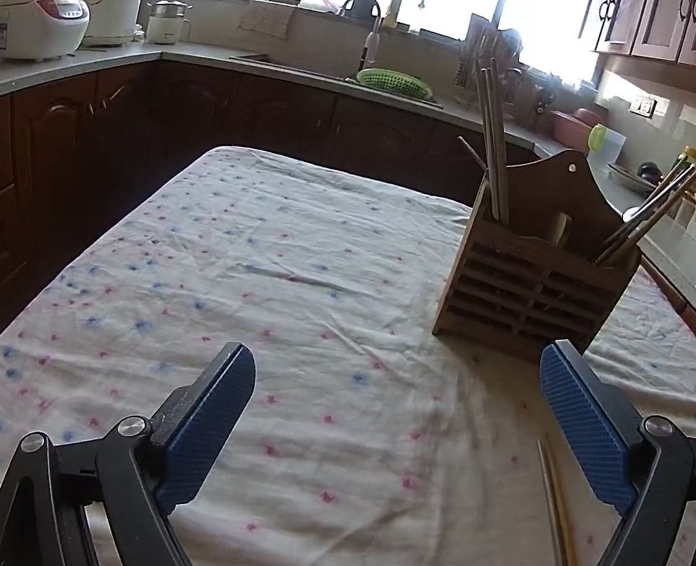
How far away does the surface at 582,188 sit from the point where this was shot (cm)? 30.1
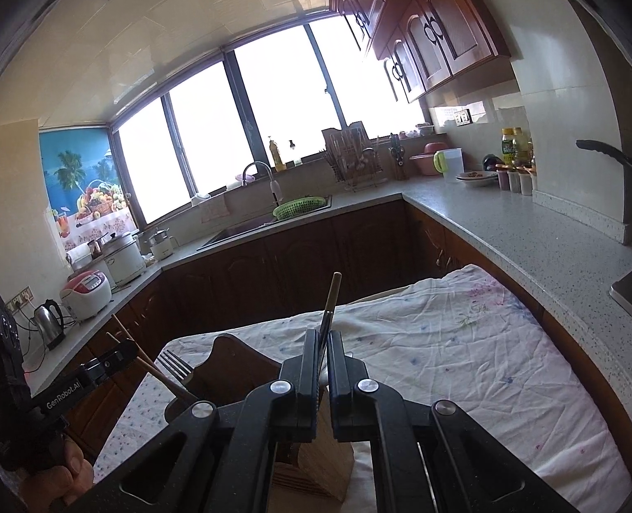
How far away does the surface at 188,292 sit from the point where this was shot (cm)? 138.7
